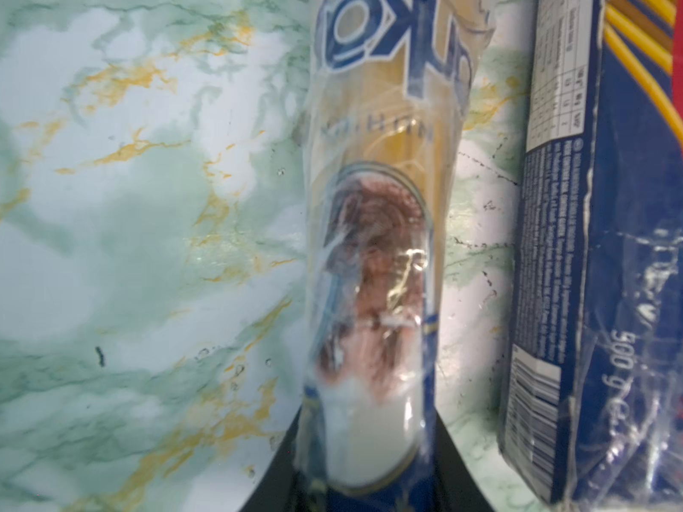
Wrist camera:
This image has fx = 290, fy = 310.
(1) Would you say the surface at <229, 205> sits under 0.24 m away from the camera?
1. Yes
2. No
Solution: 1.
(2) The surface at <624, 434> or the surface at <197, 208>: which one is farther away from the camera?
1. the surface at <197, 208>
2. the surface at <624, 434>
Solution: 1.
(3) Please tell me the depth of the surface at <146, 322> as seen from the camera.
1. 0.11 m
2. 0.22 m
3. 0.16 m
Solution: 1.
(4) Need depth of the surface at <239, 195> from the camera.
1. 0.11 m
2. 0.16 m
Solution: 1.
